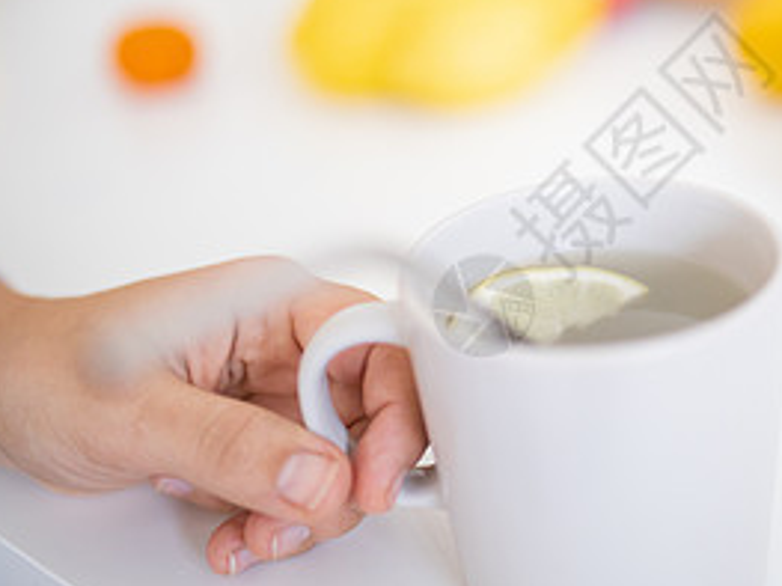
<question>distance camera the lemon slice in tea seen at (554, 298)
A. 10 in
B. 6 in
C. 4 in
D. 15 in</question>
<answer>D</answer>
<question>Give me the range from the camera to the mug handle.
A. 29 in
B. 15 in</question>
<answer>B</answer>
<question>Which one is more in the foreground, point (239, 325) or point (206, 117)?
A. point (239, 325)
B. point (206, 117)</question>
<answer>A</answer>
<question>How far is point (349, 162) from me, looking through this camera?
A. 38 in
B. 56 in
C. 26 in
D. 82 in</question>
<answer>C</answer>
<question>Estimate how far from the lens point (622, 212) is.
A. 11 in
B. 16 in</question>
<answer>B</answer>
